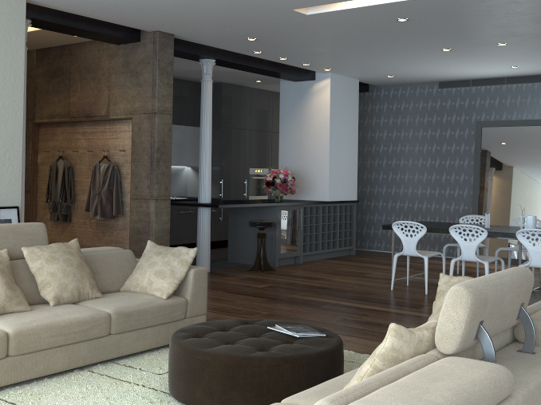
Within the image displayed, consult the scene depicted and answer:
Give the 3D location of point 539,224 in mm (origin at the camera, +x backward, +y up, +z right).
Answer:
(-9391, -282, 3514)

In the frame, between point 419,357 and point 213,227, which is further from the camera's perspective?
point 213,227

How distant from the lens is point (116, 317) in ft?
16.0

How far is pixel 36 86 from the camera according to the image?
31.2ft

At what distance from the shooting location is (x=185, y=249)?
18.4 ft

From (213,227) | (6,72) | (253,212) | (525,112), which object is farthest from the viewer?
(213,227)

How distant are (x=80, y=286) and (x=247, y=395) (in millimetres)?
1836

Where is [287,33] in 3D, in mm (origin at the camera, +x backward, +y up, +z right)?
(-8168, 1977, 200)

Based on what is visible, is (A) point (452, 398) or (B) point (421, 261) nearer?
(A) point (452, 398)

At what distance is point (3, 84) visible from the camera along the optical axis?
258 inches

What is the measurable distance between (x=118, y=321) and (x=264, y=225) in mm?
4913

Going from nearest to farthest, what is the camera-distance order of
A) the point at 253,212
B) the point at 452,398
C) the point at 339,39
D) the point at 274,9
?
the point at 452,398, the point at 274,9, the point at 339,39, the point at 253,212

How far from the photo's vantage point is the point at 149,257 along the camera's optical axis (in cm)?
565

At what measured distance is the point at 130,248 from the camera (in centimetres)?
845

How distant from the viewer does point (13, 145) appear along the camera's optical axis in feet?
21.8

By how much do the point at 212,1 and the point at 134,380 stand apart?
378 cm

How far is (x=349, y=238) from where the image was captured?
39.9 feet

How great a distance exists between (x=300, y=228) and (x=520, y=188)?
3.57 metres

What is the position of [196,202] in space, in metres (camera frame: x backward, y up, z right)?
(-9.93, 0.01, -1.04)

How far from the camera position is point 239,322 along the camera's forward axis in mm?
4703

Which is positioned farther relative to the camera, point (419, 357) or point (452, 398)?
point (419, 357)

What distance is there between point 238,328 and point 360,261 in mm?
6894

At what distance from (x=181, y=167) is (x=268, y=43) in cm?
463
